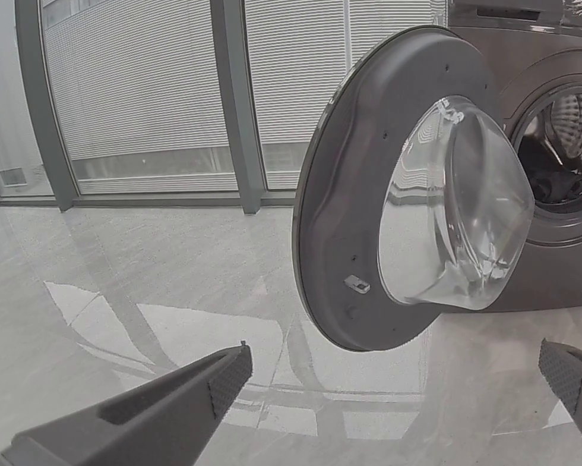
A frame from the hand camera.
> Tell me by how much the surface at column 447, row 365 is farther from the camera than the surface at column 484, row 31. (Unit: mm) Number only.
249
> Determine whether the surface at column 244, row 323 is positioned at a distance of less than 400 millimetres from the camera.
no
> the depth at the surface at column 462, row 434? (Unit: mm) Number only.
491
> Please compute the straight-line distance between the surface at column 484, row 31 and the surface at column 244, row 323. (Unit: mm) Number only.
914
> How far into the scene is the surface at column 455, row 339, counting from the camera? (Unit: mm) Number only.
682
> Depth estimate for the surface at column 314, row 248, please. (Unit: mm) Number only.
270
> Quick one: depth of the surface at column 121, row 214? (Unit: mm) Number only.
1744
